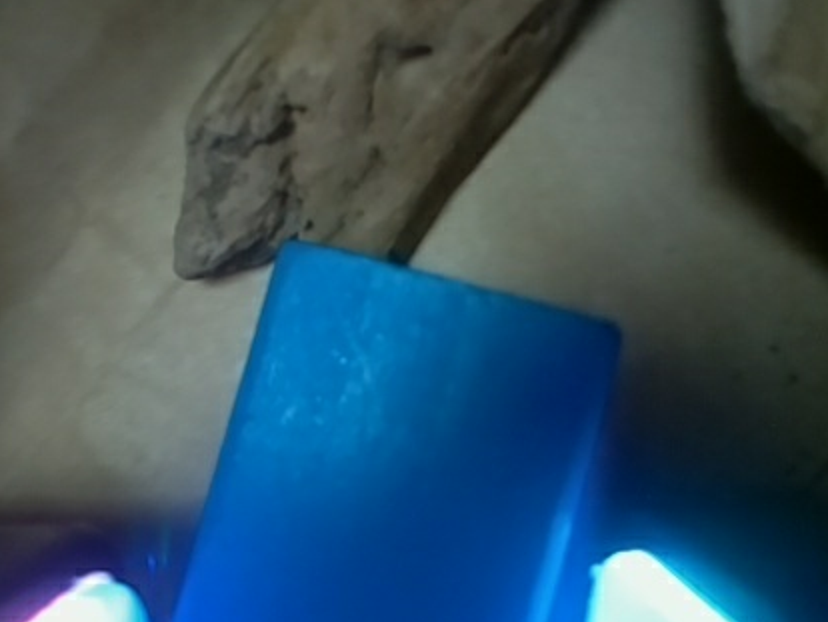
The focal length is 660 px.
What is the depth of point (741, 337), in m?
0.063
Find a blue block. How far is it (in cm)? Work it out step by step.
Pixel: (375, 569)
Opposite edges: (205, 515), (547, 609)
Apparent span = √((547 - 205)² + (609 - 515)²) = 355 px
Physical span ≈ 2.9 cm
Depth = focal length × physical span / apparent span = 660 × 2.9 / 355 = 5.4 cm
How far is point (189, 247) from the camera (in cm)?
6.5
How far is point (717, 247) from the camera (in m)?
0.064
